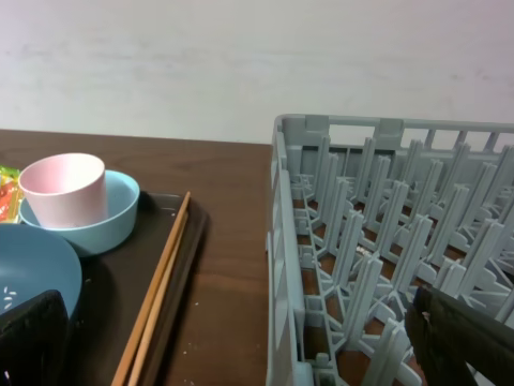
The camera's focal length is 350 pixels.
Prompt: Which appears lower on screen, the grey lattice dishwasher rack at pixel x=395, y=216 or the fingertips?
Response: The fingertips

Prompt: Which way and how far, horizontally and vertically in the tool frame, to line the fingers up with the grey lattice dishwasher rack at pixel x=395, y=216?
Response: Right by 15.4 centimeters, down by 8.6 centimeters

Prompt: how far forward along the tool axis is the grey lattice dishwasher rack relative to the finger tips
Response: Approx. 21.8 centimeters

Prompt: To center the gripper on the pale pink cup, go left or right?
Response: Left

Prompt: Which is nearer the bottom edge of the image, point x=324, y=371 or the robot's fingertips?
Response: Point x=324, y=371

